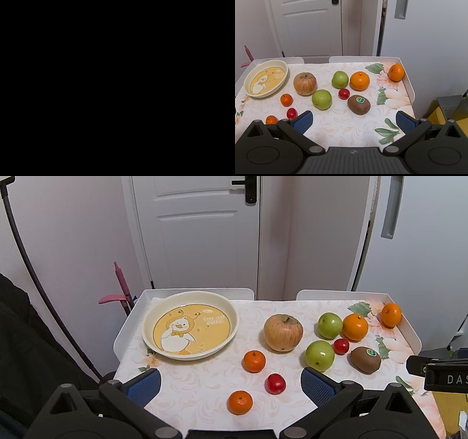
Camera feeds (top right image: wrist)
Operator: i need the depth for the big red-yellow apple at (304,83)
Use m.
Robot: 0.346 m
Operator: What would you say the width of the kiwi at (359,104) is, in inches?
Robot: 2.4 in
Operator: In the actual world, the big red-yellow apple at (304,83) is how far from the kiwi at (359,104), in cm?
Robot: 16.1 cm
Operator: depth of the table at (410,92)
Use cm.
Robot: 37.0 cm
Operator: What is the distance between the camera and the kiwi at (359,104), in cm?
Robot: 32.7 cm
